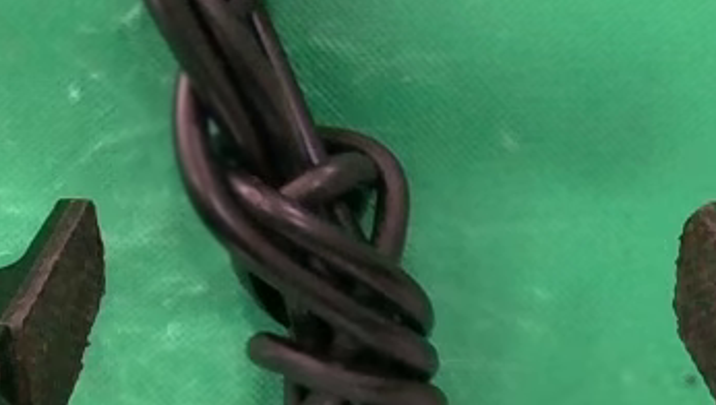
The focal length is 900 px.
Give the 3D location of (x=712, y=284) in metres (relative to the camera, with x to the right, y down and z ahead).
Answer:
(0.056, 0.013, 0.145)

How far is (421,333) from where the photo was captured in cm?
17.1

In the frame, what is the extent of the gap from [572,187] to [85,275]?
0.11m

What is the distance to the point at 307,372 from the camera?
0.17 meters

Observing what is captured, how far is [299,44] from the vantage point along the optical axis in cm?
18.9

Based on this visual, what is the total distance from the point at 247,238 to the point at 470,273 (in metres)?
0.07

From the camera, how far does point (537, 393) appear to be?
0.679 ft

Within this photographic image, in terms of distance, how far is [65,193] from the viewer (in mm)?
190

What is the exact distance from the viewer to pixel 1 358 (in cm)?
11.5

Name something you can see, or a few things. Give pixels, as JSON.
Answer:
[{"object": "power cord", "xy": [315, 236]}]

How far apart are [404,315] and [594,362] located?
62 mm

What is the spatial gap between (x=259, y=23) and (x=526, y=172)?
0.231ft

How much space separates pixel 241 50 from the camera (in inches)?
6.07

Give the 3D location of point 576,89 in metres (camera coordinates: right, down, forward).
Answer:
(0.047, -0.025, 0.196)

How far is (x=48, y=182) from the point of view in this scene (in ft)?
0.62
